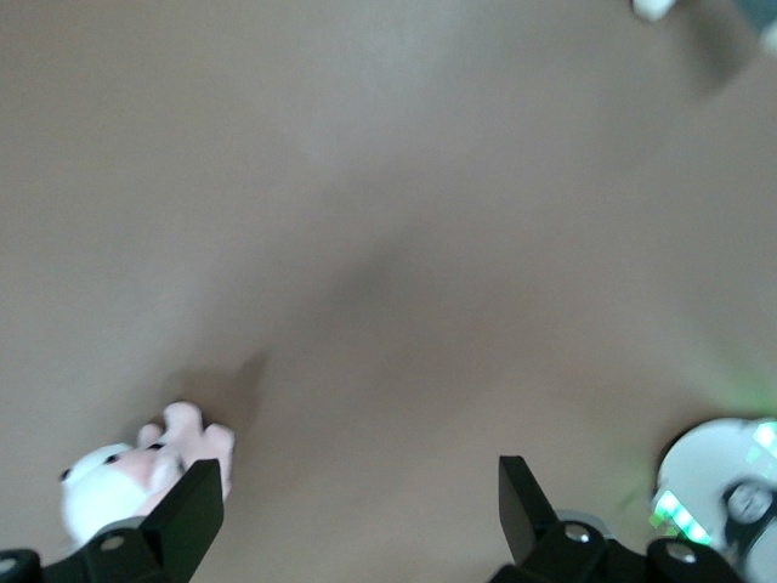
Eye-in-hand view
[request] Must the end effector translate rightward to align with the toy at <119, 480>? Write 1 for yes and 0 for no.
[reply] 0
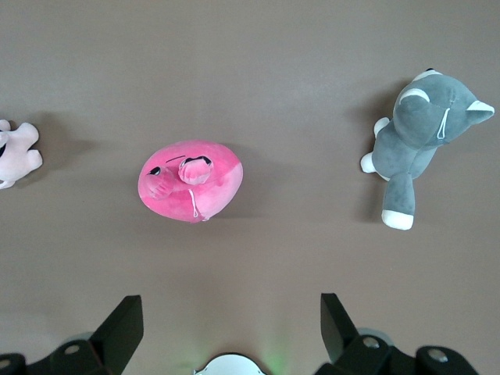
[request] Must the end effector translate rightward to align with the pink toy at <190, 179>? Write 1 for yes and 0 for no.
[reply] 0
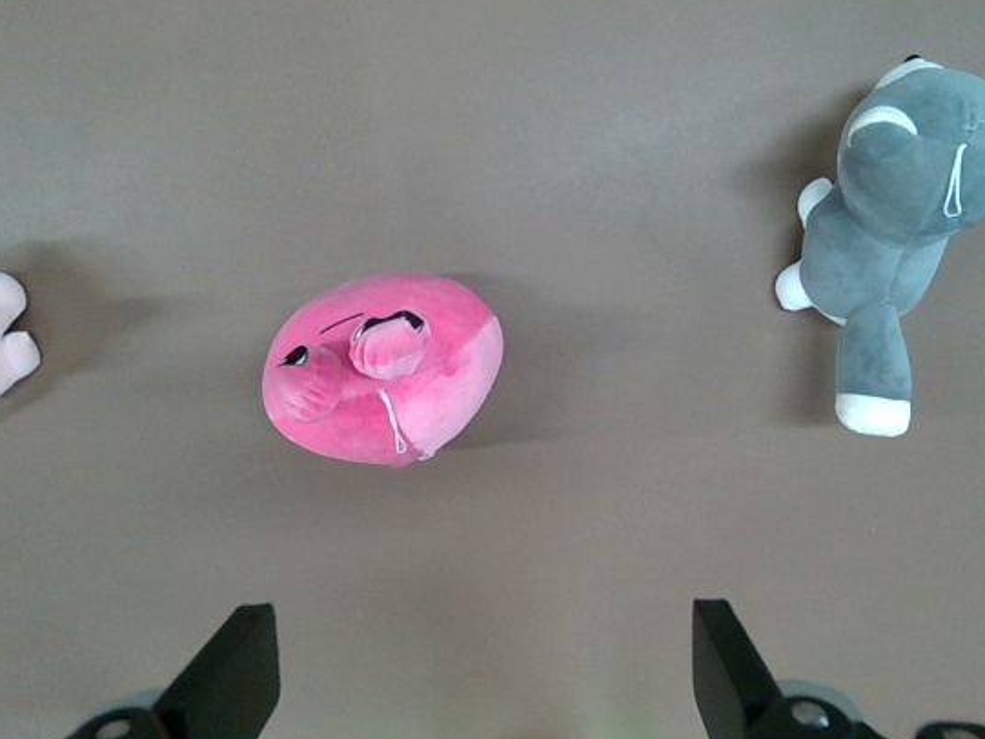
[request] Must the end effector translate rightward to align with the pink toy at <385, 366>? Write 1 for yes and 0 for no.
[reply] 0
